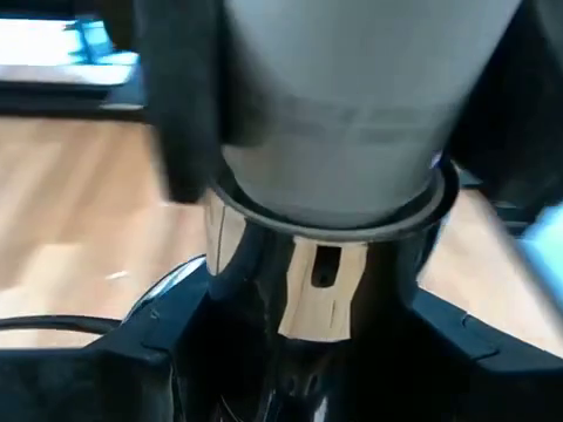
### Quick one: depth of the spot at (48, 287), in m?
0.30 m.

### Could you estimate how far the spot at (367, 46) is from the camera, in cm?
5 cm.

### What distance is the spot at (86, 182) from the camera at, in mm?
409 mm.

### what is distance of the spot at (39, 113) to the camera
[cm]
50 cm.

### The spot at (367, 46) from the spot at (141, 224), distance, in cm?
36 cm.

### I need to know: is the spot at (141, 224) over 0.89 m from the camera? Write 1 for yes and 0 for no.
0

